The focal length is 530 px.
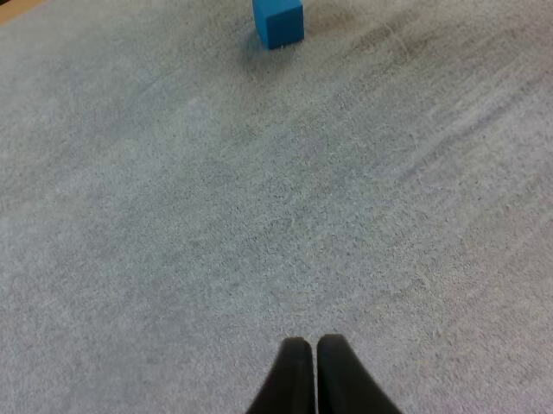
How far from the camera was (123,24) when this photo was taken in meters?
0.563

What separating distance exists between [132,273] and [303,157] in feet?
0.561

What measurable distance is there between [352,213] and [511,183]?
13.0 centimetres

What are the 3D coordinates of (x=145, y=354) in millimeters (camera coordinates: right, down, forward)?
(-100, 97, 374)

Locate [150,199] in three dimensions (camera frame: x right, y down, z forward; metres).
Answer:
(-0.114, -0.014, 0.442)

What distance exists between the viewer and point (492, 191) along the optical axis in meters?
0.424

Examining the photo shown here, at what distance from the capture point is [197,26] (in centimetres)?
55.4

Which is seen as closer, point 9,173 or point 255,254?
point 255,254

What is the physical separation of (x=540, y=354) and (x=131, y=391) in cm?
27.7

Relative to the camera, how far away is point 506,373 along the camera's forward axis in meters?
0.350

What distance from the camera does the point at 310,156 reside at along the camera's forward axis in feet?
1.493

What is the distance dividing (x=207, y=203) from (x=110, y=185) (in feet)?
0.289

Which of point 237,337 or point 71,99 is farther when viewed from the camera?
point 71,99

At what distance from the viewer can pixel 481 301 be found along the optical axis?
0.377 meters

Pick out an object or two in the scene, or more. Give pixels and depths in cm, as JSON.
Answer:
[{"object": "blue cube", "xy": [278, 22], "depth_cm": 50.4}]

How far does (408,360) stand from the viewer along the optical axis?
35.9 centimetres

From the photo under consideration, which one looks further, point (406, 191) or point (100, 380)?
point (406, 191)

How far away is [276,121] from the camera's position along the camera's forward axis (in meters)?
0.478
